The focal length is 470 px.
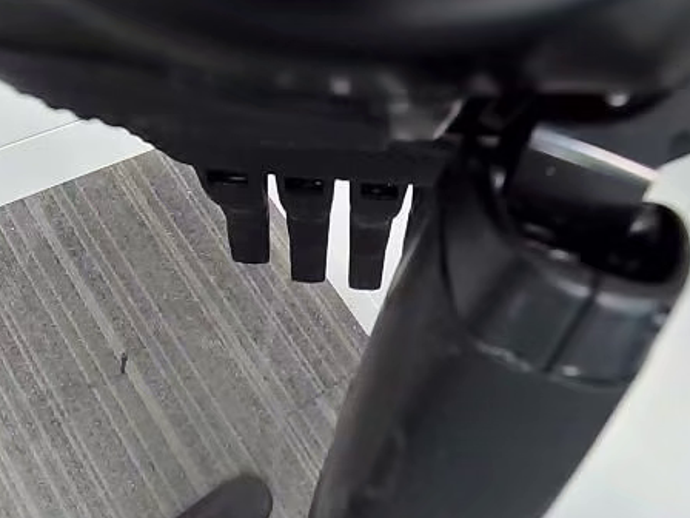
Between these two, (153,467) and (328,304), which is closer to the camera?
(153,467)

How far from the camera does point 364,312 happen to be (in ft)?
2.165

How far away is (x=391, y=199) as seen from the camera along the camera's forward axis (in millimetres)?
110

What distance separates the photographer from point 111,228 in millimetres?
654

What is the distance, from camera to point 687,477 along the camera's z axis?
10.61 inches

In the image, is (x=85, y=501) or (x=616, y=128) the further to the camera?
(x=85, y=501)

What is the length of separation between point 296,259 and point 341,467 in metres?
0.099

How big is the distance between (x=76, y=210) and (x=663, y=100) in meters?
0.722

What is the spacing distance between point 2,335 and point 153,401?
0.191 metres

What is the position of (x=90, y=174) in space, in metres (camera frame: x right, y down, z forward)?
(-0.350, -0.115, 0.681)

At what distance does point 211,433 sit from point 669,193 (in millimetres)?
539

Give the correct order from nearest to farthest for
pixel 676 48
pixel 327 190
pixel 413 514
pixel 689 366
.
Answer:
pixel 676 48
pixel 413 514
pixel 327 190
pixel 689 366

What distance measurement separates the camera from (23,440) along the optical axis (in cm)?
54.0

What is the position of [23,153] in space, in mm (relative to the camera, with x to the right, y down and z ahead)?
(-387, -127, 604)

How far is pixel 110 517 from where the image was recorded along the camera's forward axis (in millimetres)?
522

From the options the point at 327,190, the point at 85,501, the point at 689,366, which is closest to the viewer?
the point at 327,190

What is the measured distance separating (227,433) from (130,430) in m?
0.109

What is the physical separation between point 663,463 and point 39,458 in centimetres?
60.5

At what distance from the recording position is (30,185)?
2.128ft

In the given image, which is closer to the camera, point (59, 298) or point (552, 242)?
point (552, 242)

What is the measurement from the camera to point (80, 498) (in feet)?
1.722

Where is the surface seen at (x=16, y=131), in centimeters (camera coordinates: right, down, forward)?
(-37.8, -14.6, 57.8)

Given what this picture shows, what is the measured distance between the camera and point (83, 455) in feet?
1.777
